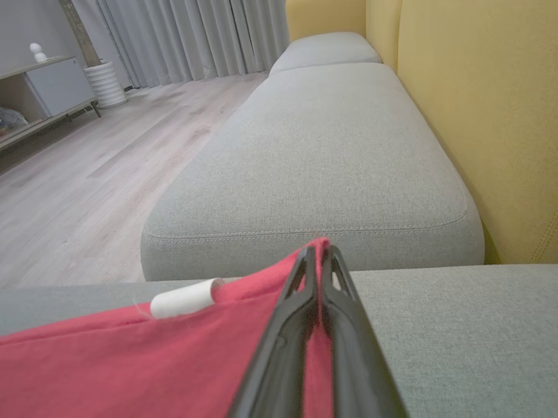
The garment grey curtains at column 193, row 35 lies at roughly 125.8 inches from the camera.
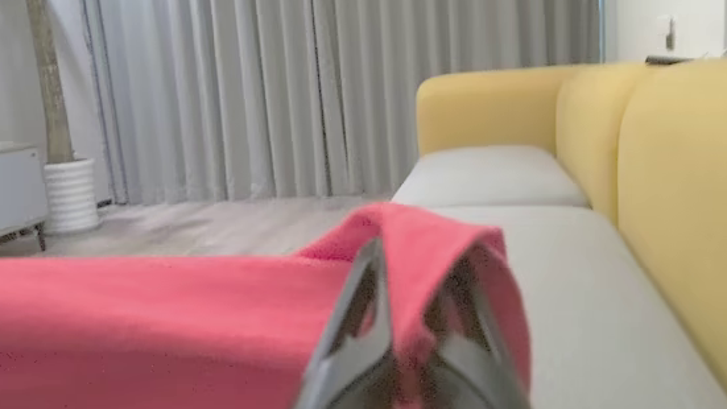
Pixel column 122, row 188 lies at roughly 159.4 inches from the camera.
